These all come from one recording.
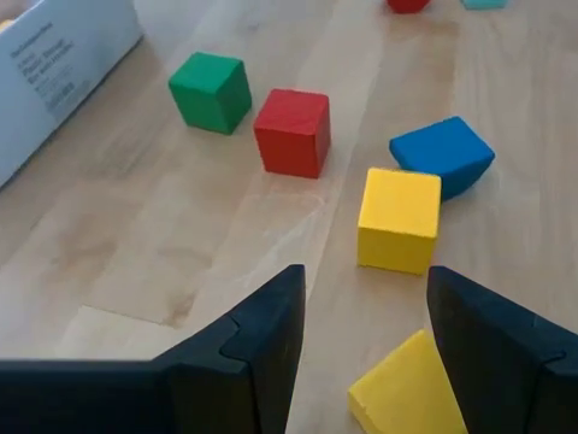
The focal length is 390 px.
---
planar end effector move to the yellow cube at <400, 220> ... right: 1.6 cm / up: 0.6 cm
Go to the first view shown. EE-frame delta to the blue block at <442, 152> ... right: 4.0 cm / up: 2.4 cm / forward: 8.0 cm
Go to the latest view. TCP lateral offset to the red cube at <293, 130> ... left: 2.7 cm
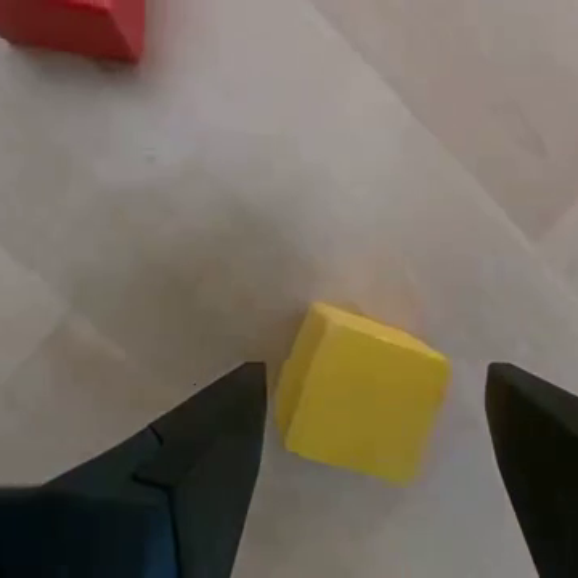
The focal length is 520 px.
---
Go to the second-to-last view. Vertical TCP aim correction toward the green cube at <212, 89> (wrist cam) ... up
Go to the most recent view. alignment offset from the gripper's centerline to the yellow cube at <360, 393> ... left: 0.3 cm / down: 0.3 cm
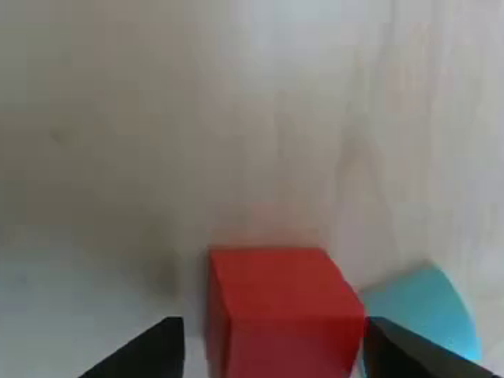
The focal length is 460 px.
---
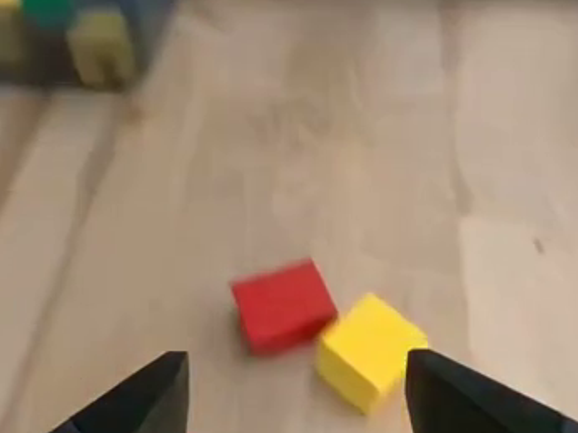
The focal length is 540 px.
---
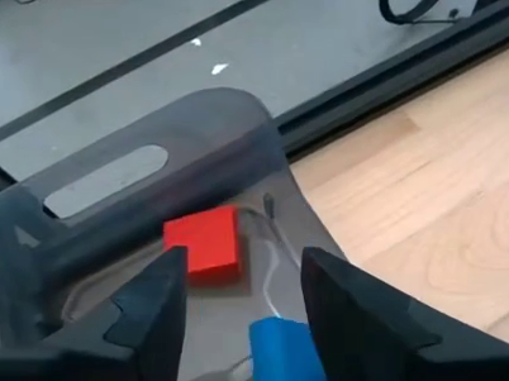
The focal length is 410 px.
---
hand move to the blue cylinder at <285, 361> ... right: 2.0 cm / down: 5.5 cm / forward: 2.8 cm
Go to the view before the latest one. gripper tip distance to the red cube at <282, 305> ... 11.4 cm
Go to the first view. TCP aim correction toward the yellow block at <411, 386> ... right: 1.3 cm / down: 2.8 cm
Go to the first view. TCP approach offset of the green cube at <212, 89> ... 11.1 cm
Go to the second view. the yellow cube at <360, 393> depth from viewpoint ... 11.0 cm
